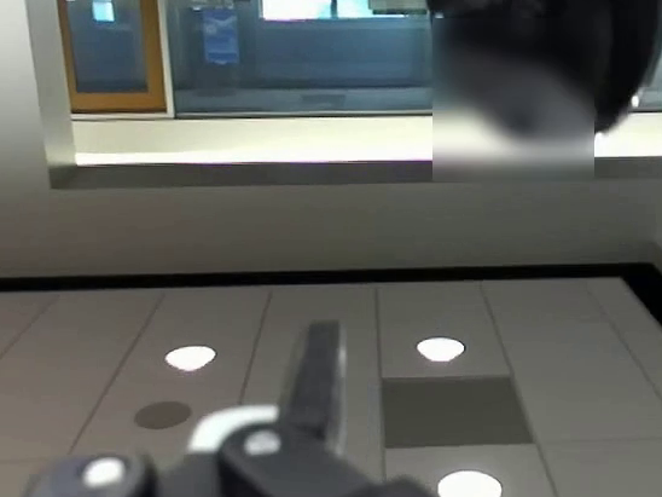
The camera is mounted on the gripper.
Q1. Pick the farther one: the spot at pixel (160, 51) or the spot at pixel (474, 248).
A1. The spot at pixel (160, 51).

Q2. Quick one: depth of the spot at pixel (33, 200)?
A2. 4.94 m.

Q3. How far back from the lens is the spot at pixel (125, 116)?
A3. 6.25 m.

Q4. In terms of distance from the camera, by what margin does the spot at pixel (364, 304) exceed the spot at pixel (493, 427)?
A4. 1.19 m.

Q5. What's the camera depth reading for the spot at pixel (412, 178)?
A5. 4.81 m.

Q6. How long would a straight line from the spot at pixel (474, 248) to the spot at pixel (160, 51) be?
A6. 2.76 m.

